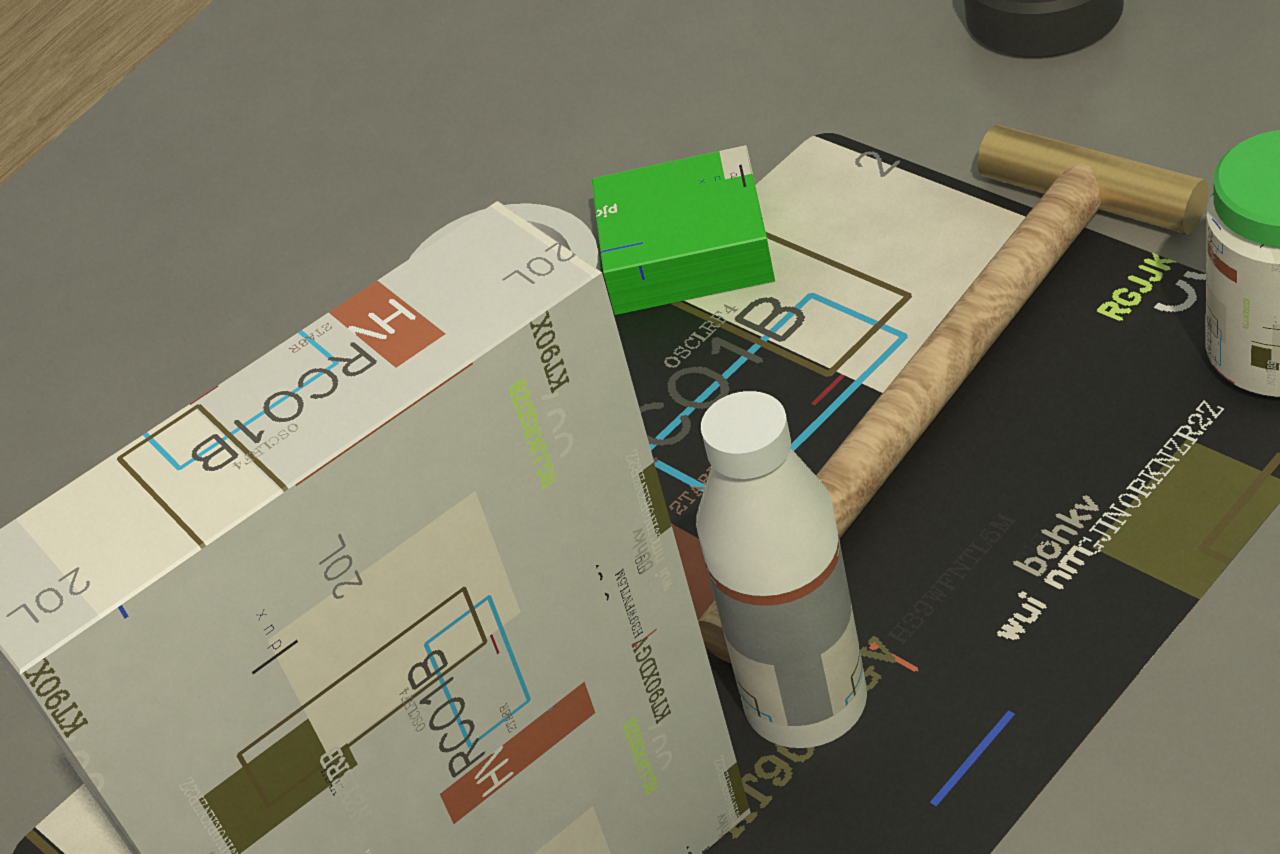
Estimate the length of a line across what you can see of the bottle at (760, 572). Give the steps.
True size ≈ 4.9 cm
Opposite edges: (711, 585), (841, 553)
Apparent size = √((841 - 711)² + (585 - 553)²) = 134 px
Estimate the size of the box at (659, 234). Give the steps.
True size ≈ 8.1 cm
Opposite edges: (600, 247), (761, 213)
Apparent size = √((761 - 600)² + (247 - 213)²) = 165 px
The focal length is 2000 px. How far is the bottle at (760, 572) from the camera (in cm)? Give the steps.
Distance = focal length · true size / apparent size = 2000 · 4.9 / 134 = 73.1 cm
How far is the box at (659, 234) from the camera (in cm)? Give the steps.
Distance = focal length · true size / apparent size = 2000 · 8.1 / 165 = 98.2 cm
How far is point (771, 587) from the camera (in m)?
0.721
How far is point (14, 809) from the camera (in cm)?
84.8
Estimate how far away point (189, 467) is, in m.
0.552
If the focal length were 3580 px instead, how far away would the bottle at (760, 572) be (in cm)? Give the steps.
Distance = focal length · true size / apparent size = 3580 · 4.9 / 134 = 130.9 cm
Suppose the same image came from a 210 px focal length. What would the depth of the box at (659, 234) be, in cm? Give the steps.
Distance = focal length · true size / apparent size = 210 · 8.1 / 165 = 10.3 cm
